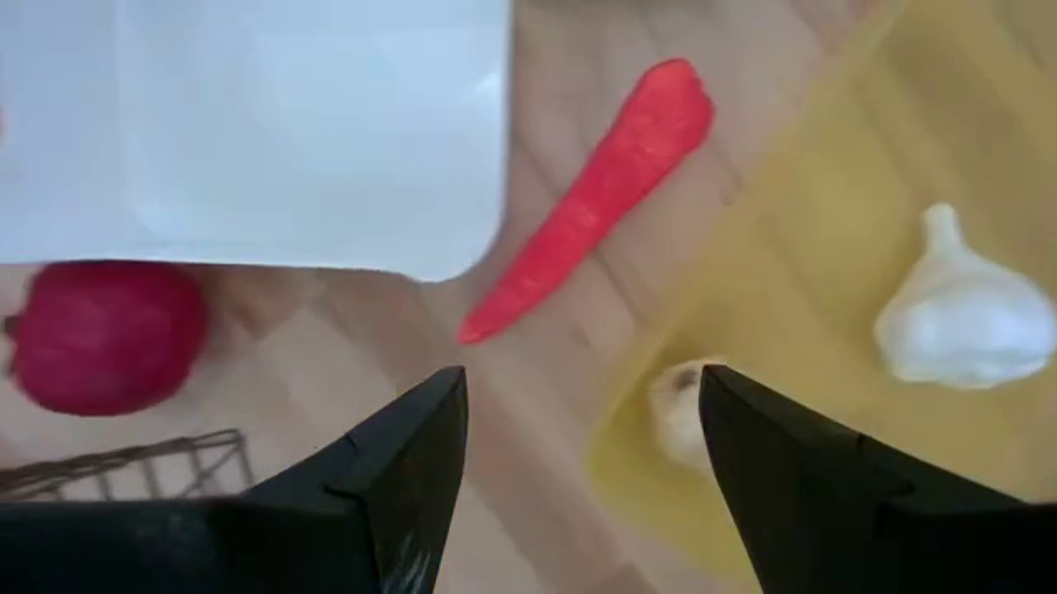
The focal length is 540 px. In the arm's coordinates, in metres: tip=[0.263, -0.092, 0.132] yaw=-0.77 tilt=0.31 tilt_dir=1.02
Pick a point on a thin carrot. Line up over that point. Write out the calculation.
Thin carrot: pixel (590, 195)
Going straight down, the gripper lands at: (574, 322)
Error right in the image ≈ 0.005 m
Error up in the image ≈ 0.054 m
Image right, in the arm's axes = (cos(yaw), sin(yaw)) = (cos(-0.77), sin(-0.77)) = (0.718, -0.696)
Image up, in the arm's axes = (-sin(yaw), cos(yaw)) = (0.696, 0.718)
Move = error right × image right + error up × image up = 0.005 × (0.718, -0.696) + 0.054 × (0.696, 0.718) = (0.041, 0.035) m
New position = tip + move = (0.263, -0.092) + (0.041, 0.035) = (0.304, -0.057) m
Distance to move = √(0.041² + 0.035²) = 0.054 m
Lined up to begin with (within 0.02 m)? 0.054 ≥ 0.02, so no
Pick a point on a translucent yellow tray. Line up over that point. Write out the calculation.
Translucent yellow tray: pixel (826, 248)
Going straight down, the gripper lands at: (574, 322)
Error right in the image ≈ 0.112 m
Error up in the image ≈ 0.034 m
Image right, in the arm's axes = (cos(yaw), sin(yaw)) = (cos(-0.77), sin(-0.77)) = (0.718, -0.696)
Image up, in the arm's axes = (-sin(yaw), cos(yaw)) = (0.696, 0.718)
Move = error right × image right + error up × image up = 0.112 × (0.718, -0.696) + 0.034 × (0.696, 0.718) = (0.104, -0.054) m
New position = tip + move = (0.263, -0.092) + (0.104, -0.054) = (0.367, -0.146) m
Distance to move = √(0.104² + (-0.054)²) = 0.117 m
Lined up to begin with (within 0.02 m)? 0.117 ≥ 0.02, so no
